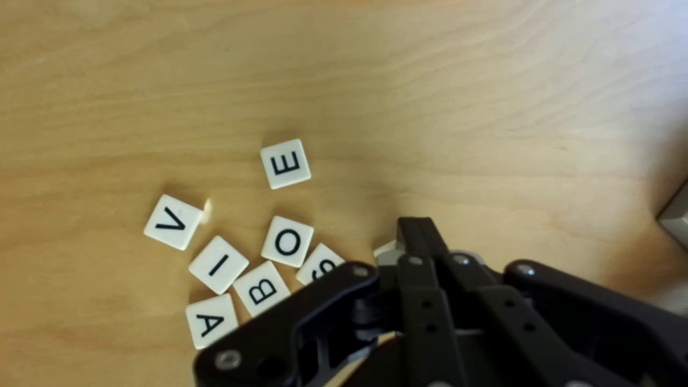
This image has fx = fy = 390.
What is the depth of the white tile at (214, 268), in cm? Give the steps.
Real span ≈ 1.9 cm
Endpoints: (203, 282), (233, 247)
Span in the image = √((233 − 203)² + (282 − 247)²) = 46 px
Distance from the camera = focal length × real span / span in the image = 390 × 1.9 / 46 = 16.1 cm
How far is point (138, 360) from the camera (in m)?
0.164
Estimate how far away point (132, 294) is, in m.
0.166
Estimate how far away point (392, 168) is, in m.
0.183
